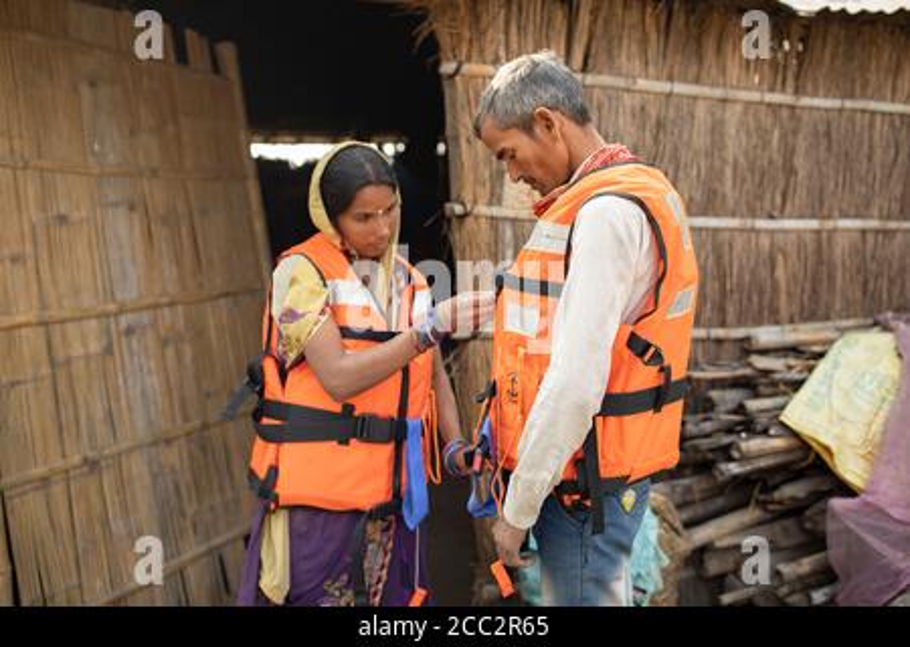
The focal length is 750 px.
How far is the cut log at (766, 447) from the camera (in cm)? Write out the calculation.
Edge pixels: (729, 450), (801, 440)
True size ≈ 34.6 cm
Size in the image = √((801 - 729)² + (450 - 440)²) = 73 px
Depth = focal length · true size / size in the image = 750 · 34.6 / 73 = 355.5 cm
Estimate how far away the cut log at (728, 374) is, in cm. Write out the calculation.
Edge pixels: (689, 375), (758, 373)
True size ≈ 36.0 cm
Size in the image = √((758 - 689)² + (375 - 373)²) = 69 px
Depth = focal length · true size / size in the image = 750 · 36.0 / 69 = 391.3 cm
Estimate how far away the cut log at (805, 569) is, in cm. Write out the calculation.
Edge pixels: (777, 575), (827, 560)
True size ≈ 24.3 cm
Size in the image = √((827 - 777)² + (575 - 560)²) = 52 px
Depth = focal length · true size / size in the image = 750 · 24.3 / 52 = 350.5 cm
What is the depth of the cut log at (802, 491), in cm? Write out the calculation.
Edge pixels: (760, 501), (835, 480)
True size ≈ 38.1 cm
Size in the image = √((835 - 760)² + (501 - 480)²) = 78 px
Depth = focal length · true size / size in the image = 750 · 38.1 / 78 = 366.3 cm
